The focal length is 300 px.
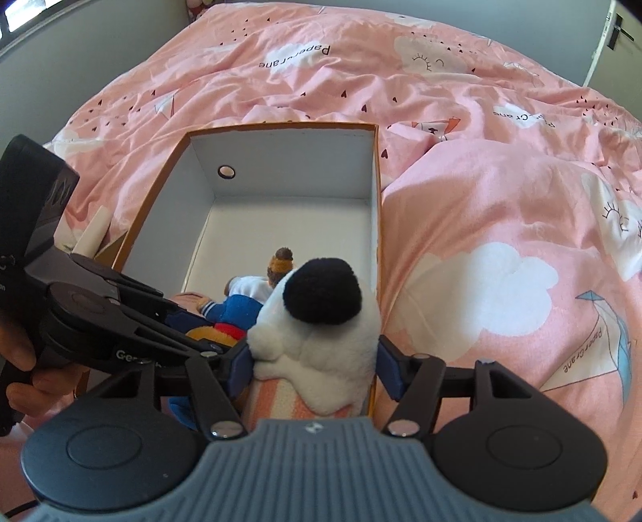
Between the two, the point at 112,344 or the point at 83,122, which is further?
the point at 83,122

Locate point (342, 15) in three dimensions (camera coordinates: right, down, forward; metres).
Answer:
(0.068, -0.637, 0.549)

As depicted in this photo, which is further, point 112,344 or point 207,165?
point 207,165

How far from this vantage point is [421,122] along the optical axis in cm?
44.1

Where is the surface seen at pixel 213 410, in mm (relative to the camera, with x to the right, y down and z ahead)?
(-24, 32, 62)

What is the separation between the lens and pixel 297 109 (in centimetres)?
46.4

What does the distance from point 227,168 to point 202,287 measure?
0.149m

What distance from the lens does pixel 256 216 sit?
1.224 ft

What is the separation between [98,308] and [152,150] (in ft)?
1.281

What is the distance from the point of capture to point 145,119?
466 mm

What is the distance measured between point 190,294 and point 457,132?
47.8 centimetres

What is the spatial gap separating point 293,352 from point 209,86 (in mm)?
570

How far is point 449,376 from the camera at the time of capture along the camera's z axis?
0.271 ft

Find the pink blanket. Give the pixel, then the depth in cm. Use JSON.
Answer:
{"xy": [482, 201], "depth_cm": 26.5}

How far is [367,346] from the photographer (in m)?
0.117

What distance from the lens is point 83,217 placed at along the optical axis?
37.4 centimetres

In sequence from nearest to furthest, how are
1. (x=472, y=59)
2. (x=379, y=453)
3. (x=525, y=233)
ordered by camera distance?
(x=379, y=453) → (x=525, y=233) → (x=472, y=59)

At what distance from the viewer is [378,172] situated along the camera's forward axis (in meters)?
0.243
